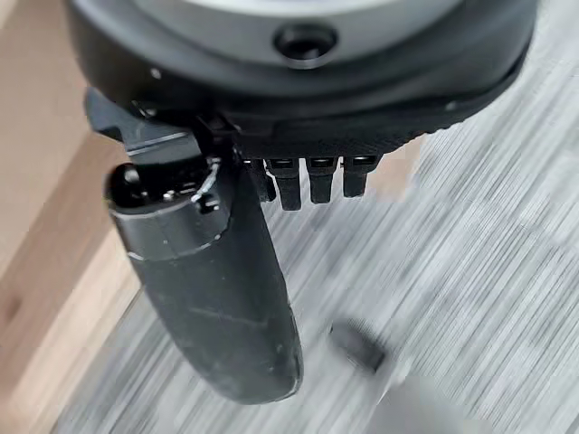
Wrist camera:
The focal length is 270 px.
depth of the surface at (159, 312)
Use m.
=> About 0.067 meters.
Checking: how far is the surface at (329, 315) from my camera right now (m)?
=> About 0.526 meters.
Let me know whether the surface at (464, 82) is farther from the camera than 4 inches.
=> No.
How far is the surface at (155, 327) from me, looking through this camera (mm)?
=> About 582 millimeters.
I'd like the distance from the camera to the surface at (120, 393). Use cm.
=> About 56.3 centimeters.
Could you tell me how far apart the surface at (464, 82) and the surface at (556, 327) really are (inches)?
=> About 24.4 inches.
